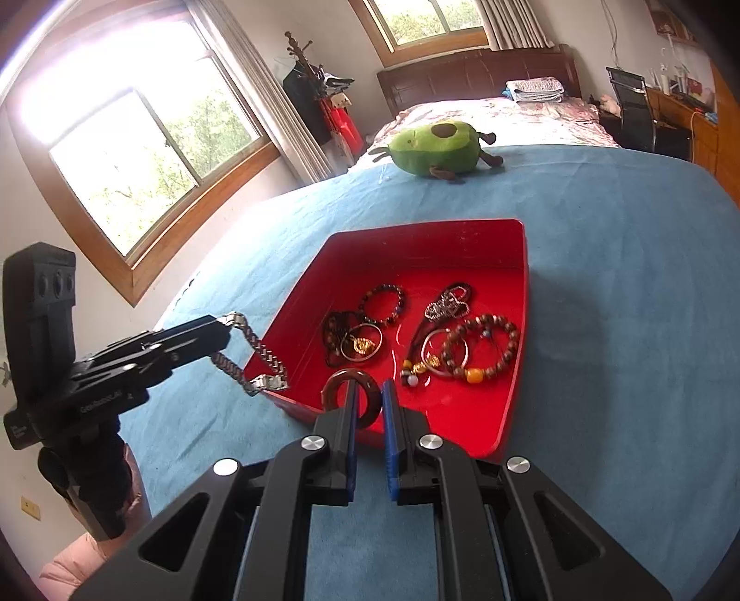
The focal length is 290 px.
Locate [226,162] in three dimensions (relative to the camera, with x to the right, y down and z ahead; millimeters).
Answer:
(-959, -1031, 1526)

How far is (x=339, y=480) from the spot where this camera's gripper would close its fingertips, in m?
0.06

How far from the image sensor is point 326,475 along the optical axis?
0.223 ft

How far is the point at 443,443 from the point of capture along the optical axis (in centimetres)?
7.9

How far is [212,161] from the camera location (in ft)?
4.78

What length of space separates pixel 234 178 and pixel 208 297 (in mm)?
1346

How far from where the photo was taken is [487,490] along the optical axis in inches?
2.50

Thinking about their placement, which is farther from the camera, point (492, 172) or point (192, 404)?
point (492, 172)

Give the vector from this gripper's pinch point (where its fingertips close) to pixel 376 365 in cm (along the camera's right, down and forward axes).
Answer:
(0.6, 1.5, 16.5)

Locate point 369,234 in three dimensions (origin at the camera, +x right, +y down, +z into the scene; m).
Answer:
(0.000, -0.103, 0.350)

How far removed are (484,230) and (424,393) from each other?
178 mm

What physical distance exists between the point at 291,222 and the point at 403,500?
685 millimetres

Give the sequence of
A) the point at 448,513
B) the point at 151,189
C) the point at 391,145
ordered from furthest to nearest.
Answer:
the point at 151,189 > the point at 391,145 > the point at 448,513

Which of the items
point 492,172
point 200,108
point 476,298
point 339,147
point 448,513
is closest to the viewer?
point 448,513

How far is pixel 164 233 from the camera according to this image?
3.928 ft

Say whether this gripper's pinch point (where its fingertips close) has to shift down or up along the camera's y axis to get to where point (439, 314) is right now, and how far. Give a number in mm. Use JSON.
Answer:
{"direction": "up", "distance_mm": 38}

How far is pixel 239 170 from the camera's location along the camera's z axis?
1.55 metres

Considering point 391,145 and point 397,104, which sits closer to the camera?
point 391,145

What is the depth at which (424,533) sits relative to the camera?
172mm

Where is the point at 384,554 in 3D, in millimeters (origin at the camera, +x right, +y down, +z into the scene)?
(12, 193, 170)

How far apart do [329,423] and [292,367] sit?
25.0cm

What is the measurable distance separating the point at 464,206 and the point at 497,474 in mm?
416

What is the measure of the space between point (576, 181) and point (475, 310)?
31.9 cm

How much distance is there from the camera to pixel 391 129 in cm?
197.2

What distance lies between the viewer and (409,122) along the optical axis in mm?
1879

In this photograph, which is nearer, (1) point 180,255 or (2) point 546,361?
(2) point 546,361

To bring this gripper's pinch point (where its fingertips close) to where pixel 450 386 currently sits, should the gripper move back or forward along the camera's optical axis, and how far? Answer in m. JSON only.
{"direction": "forward", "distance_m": 0.117}
